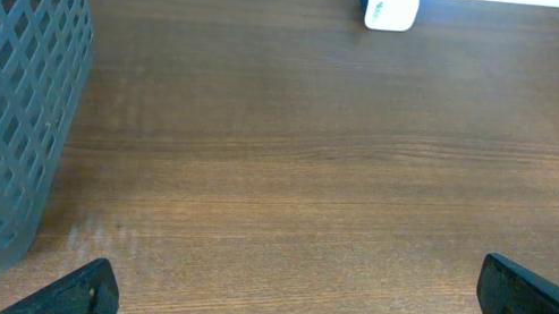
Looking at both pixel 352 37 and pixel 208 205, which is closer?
pixel 208 205

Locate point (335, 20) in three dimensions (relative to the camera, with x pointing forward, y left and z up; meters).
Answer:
(0.641, -0.099, 0.241)

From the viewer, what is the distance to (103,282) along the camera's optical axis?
3.77 inches

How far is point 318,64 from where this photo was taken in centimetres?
56.8

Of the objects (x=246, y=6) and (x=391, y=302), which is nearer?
(x=391, y=302)

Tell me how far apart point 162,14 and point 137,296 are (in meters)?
0.445

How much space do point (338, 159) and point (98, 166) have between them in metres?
0.281

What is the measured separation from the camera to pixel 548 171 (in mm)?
481

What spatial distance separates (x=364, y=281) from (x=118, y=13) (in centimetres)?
54.1

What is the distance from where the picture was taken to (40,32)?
1.087 ft

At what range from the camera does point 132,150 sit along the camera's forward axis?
44.2 centimetres

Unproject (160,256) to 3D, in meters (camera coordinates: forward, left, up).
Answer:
(0.371, 0.117, -0.098)

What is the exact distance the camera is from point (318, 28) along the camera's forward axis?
2.033 ft

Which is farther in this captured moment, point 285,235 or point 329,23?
point 329,23

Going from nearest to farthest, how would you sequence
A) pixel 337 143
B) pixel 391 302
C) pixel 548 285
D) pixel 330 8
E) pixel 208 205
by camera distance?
pixel 548 285 → pixel 391 302 → pixel 208 205 → pixel 337 143 → pixel 330 8

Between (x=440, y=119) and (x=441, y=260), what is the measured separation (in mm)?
217

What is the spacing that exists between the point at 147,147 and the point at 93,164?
60 millimetres

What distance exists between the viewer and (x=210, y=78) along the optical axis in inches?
20.63

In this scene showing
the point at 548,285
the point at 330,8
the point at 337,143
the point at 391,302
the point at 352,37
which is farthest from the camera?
the point at 330,8

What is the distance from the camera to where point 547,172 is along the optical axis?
481mm

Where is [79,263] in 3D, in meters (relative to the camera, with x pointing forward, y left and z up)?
(0.361, 0.189, -0.101)

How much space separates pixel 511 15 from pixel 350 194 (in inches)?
23.32

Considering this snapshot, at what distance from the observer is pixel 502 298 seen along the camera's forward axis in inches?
3.11
